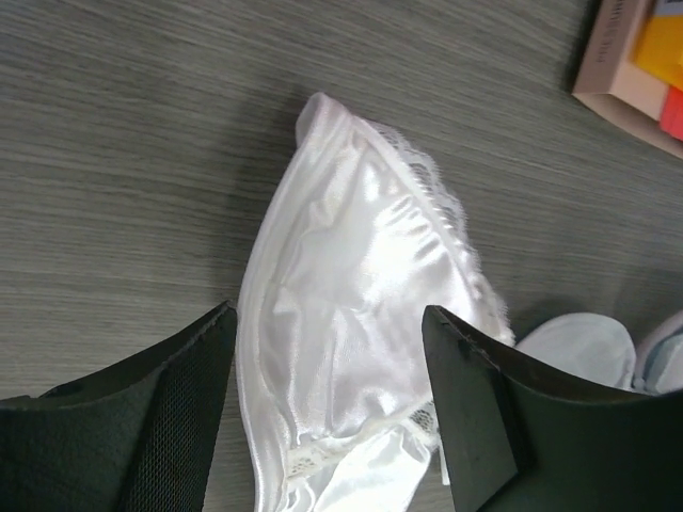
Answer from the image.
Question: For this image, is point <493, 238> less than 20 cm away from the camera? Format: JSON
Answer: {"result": false}

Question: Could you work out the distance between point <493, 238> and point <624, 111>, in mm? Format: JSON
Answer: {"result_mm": 119}

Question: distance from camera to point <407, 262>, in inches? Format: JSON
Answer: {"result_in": 8.3}

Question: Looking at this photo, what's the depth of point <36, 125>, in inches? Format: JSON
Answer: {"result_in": 6.2}

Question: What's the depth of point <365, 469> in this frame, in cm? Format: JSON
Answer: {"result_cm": 25.0}

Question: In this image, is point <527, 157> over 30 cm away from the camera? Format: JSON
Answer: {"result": false}

